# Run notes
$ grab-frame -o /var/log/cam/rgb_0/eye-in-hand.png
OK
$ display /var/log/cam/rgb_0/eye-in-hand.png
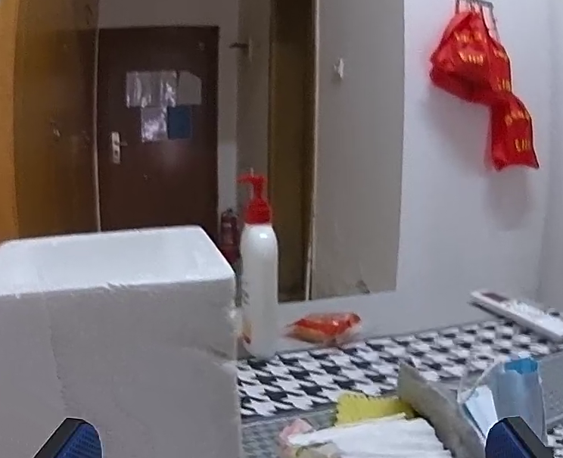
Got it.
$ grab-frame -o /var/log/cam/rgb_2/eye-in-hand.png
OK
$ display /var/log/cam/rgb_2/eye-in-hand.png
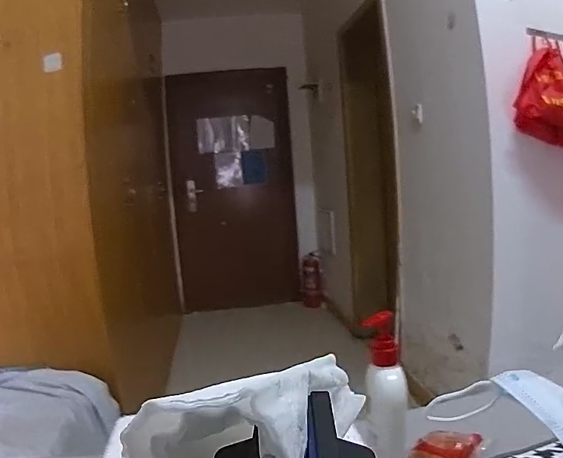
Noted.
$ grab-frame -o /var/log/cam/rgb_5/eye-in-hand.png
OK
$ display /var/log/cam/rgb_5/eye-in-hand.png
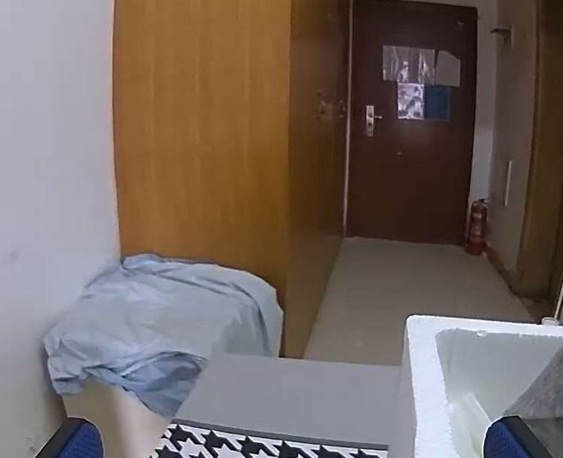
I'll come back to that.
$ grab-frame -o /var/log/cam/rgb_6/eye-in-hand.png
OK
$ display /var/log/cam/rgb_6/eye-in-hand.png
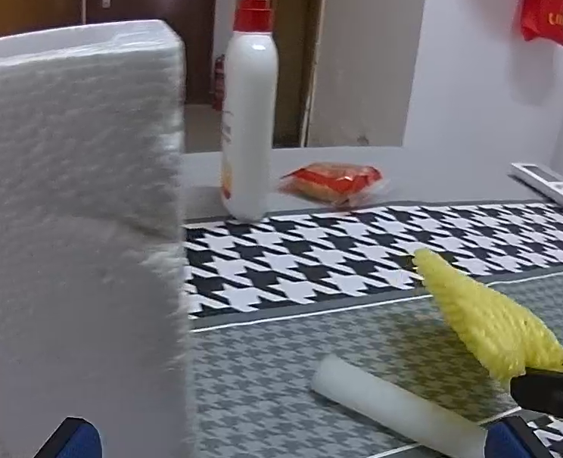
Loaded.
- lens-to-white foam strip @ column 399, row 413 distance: 20 cm.
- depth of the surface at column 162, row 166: 11 cm.
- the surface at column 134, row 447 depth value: 15 cm.
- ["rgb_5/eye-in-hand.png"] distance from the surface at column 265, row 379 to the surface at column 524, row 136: 282 cm.
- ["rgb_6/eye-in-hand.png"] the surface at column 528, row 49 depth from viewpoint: 139 cm.
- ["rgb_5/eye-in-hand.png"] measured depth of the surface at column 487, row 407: 29 cm.
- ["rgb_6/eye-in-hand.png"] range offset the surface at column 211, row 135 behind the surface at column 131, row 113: 293 cm.
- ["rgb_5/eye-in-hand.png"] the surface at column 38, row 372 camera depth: 110 cm.
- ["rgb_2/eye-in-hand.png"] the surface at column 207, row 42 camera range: 375 cm.
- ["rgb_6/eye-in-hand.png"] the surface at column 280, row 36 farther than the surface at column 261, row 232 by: 228 cm.
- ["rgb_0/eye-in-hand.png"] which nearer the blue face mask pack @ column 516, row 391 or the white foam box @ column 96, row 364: The white foam box.
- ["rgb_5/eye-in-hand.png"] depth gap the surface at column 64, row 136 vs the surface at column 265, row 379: 69 cm.
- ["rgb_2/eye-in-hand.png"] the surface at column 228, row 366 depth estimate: 271 cm.
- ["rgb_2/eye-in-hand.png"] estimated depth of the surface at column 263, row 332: 327 cm.
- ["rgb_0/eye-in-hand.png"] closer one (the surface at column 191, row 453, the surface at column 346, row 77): The surface at column 191, row 453.
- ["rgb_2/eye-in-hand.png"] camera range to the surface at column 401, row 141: 210 cm.
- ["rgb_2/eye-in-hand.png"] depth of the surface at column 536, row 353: 148 cm.
